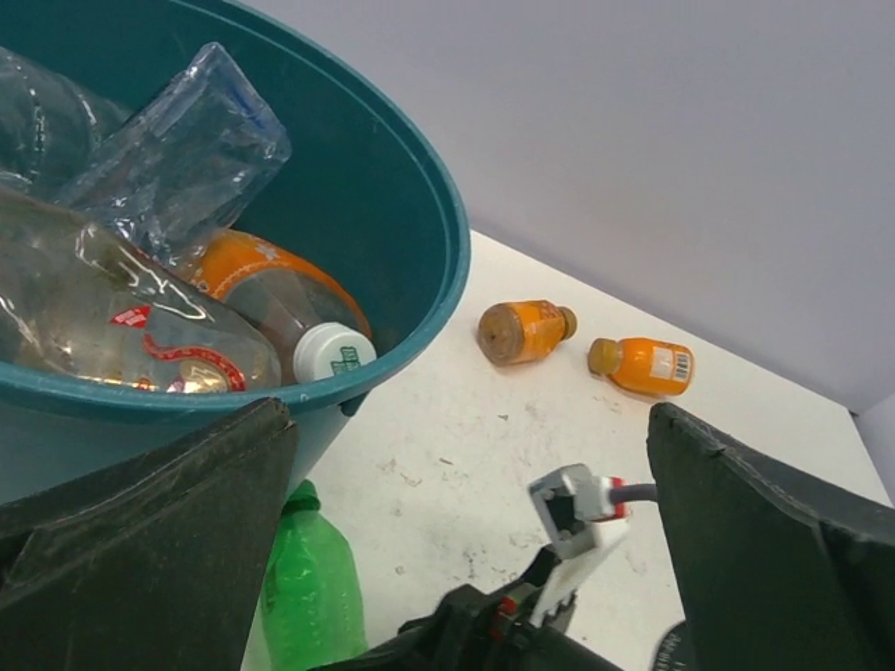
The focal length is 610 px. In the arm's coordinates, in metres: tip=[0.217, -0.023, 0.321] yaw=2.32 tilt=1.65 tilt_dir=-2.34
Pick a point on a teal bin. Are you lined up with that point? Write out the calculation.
Teal bin: at (7, 429)
Spot straight below the gripper: below the image
Gap right in the image ~ -0.103 m
Gap up in the image ~ 0.003 m
Image right, in the arm's axes = (cos(yaw), sin(yaw)) = (cos(2.32), sin(2.32)) = (-0.681, 0.732)
Image up, in the arm's axes = (-sin(yaw), cos(yaw)) = (-0.732, -0.681)
Move = gap right * image right + gap up * image up = -0.103 * (-0.681, 0.732) + 0.003 * (-0.732, -0.681) = (0.068, -0.077) m
Target = tip + move = (0.217, -0.023) + (0.068, -0.077) = (0.285, -0.100) m
Distance to move = sqrt(0.068**2 + (-0.077)**2) = 0.103 m
Lined up (within 0.02 m)? 0.103 >= 0.02, so no
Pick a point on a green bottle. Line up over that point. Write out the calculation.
Green bottle: at (311, 600)
Spot straight below the gripper: below the image
Gap right in the image ~ 0.031 m
Gap up in the image ~ 0.048 m
Image right, in the arm's axes = (cos(yaw), sin(yaw)) = (cos(2.32), sin(2.32)) = (-0.681, 0.732)
Image up, in the arm's axes = (-sin(yaw), cos(yaw)) = (-0.732, -0.681)
Move = gap right * image right + gap up * image up = 0.031 * (-0.681, 0.732) + 0.048 * (-0.732, -0.681) = (-0.056, -0.010) m
Target = tip + move = (0.217, -0.023) + (-0.056, -0.010) = (0.161, -0.033) m
Distance to move = sqrt((-0.056)**2 + (-0.010)**2) = 0.057 m
Lined up to begin with (within 0.02 m)? 0.057 >= 0.02, so no
